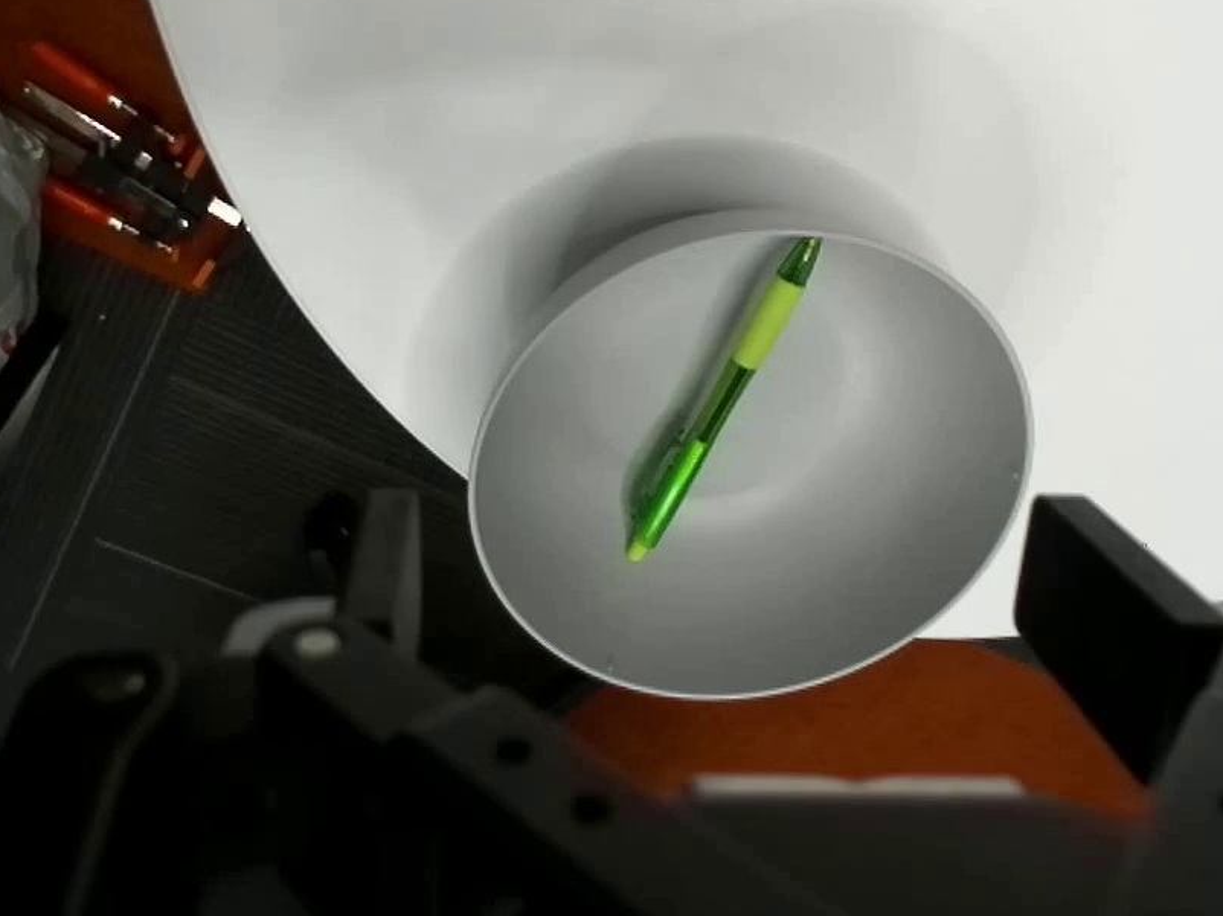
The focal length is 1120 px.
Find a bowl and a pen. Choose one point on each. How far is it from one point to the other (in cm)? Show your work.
Bowl: at (859, 486), depth: about 38.0 cm
Pen: at (670, 479), depth: about 37.4 cm
Offset across the image: about 6.5 cm
Depth offset = 38.0 - 37.4 = 0.6 cm
Distance = sqrt(offset across the image^2 + depth offset^2) = sqrt(6.5^2 + 0.6^2) = 6.5 cm
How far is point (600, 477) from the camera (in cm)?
39.1
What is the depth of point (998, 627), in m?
0.444
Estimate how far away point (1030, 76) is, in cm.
34.1
